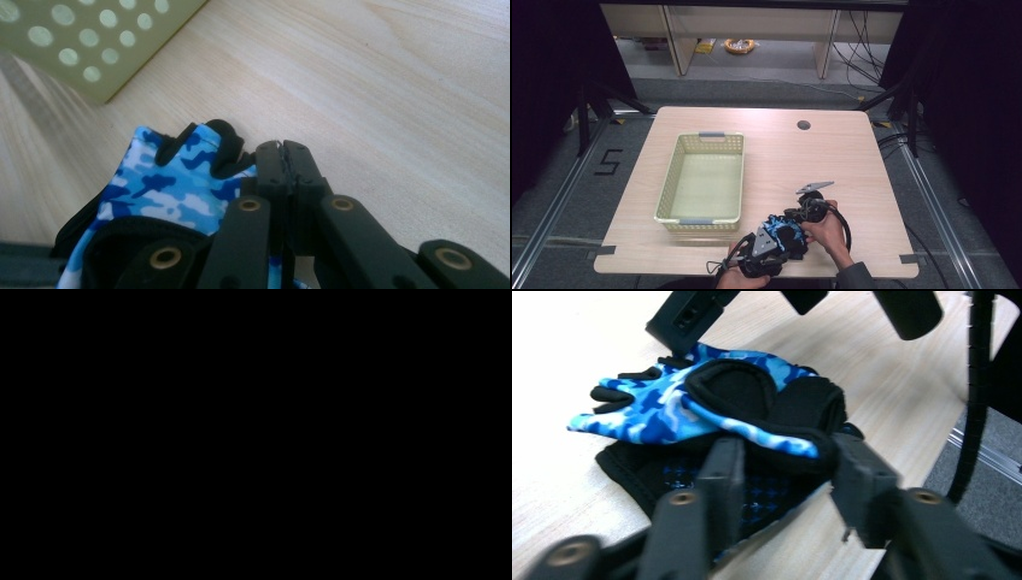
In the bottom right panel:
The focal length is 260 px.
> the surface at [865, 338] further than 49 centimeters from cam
no
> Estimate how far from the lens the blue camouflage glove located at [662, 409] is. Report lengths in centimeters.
10.4 centimeters
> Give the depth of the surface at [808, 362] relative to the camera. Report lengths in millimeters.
177 millimeters
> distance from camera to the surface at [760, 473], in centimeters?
10.1 centimeters
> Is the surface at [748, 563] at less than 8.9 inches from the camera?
yes
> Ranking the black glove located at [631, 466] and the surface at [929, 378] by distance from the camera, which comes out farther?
the surface at [929, 378]
